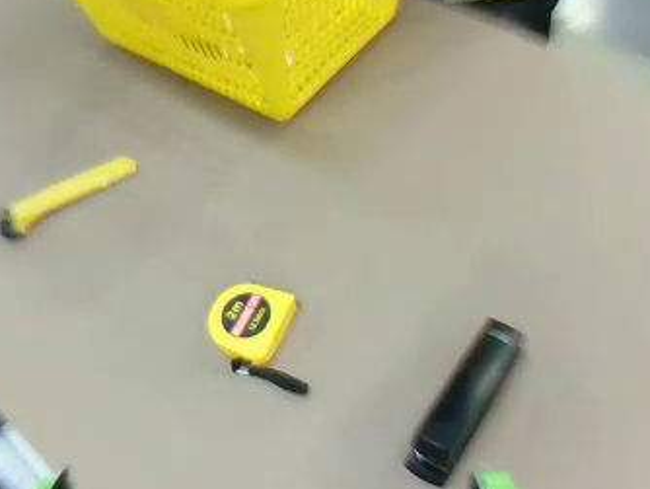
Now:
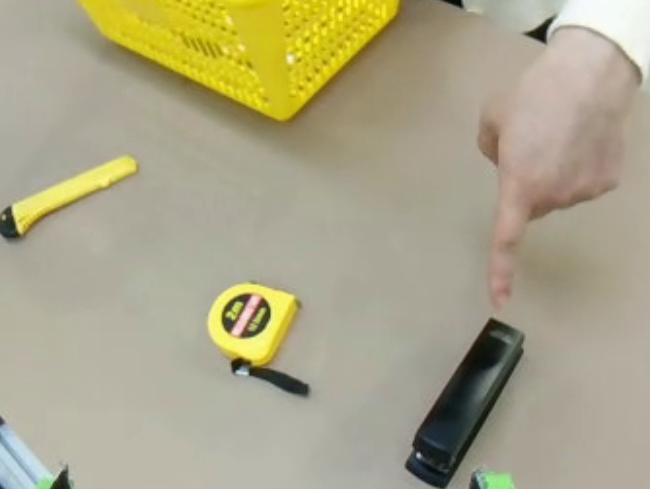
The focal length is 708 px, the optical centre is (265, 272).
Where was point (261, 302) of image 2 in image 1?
[261, 302]
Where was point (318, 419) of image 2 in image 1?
[318, 419]
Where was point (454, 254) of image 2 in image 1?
[452, 254]
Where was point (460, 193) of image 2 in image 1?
[458, 194]
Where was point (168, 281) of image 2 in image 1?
[168, 282]
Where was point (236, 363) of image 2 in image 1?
[236, 362]
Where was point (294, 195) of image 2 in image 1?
[294, 196]
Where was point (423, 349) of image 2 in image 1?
[421, 349]
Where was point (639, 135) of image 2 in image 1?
[636, 136]
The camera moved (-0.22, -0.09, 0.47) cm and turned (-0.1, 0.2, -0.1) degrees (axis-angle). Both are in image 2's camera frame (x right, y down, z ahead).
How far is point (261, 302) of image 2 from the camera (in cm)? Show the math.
In image 1: (261, 302)
Lens distortion: small
Corrected for the turn = (261, 302) rotated by (0.1, -0.2, 0.1) degrees = (258, 301)
Parallax in x = 258 − 261 = -3 px, too small to triangulate
Depth ≈ 53.3 cm
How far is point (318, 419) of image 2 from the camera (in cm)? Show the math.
In image 1: (318, 419)
Lens distortion: small
Corrected for the turn = (318, 419) rotated by (0.1, -0.2, 0.1) degrees = (315, 418)
Parallax in x = 315 − 318 = -3 px, too small to triangulate
Depth ≈ 50.0 cm
